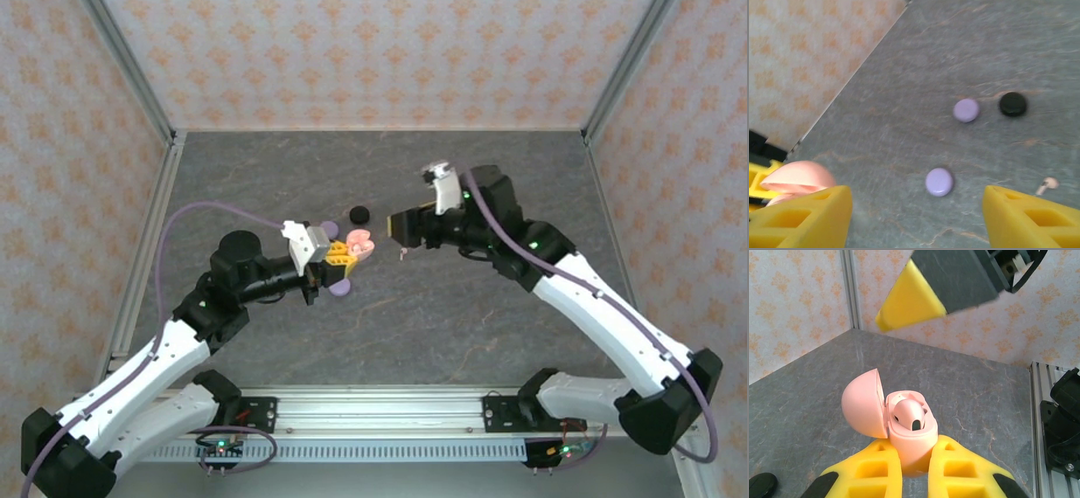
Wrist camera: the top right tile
Quick check: fingertips to the pale loose earbud at (1047,186), along the approach axis, how far?
A. 6.7in B. 4.4in
A. 6.7in
Do we move right or left to line up with the pale loose earbud at (1047,186)?
A. right B. left
A. right
